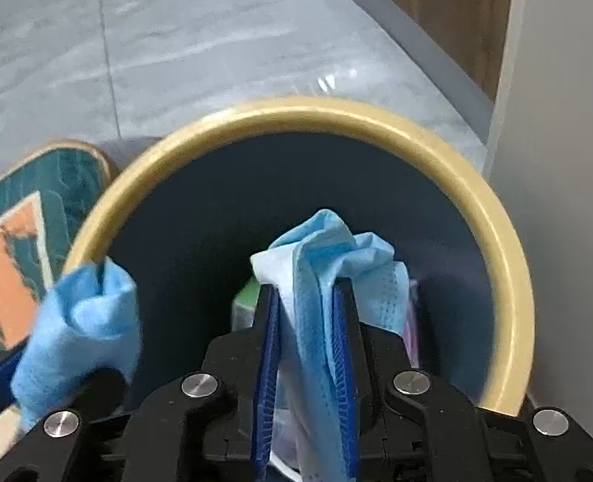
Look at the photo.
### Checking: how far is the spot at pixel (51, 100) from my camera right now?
0.750 m

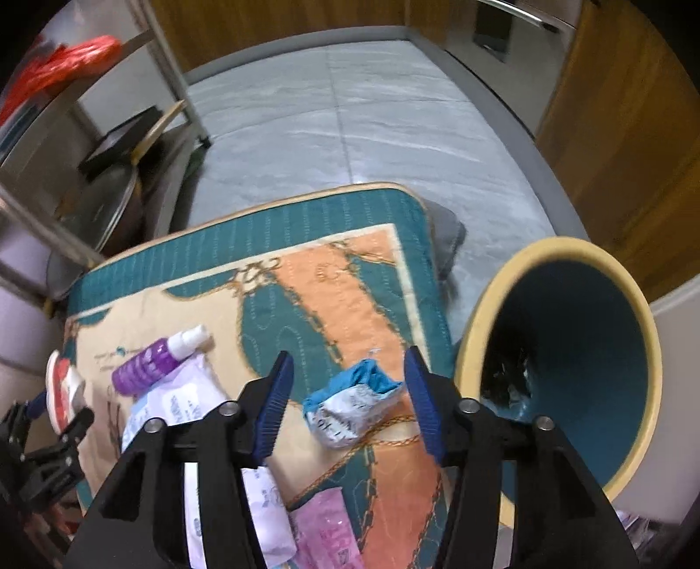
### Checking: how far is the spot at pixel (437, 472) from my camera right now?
0.153 m

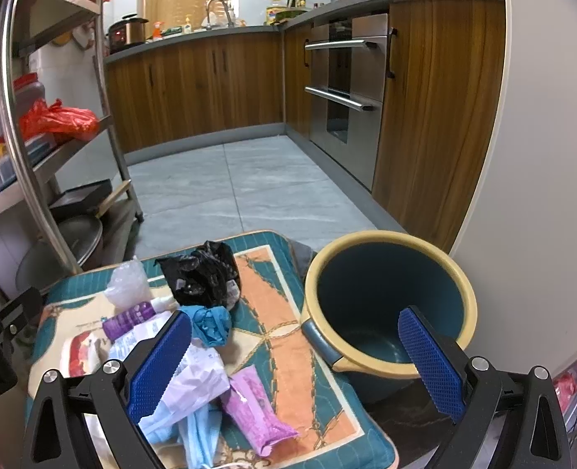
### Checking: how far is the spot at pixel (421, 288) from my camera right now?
0.407 m

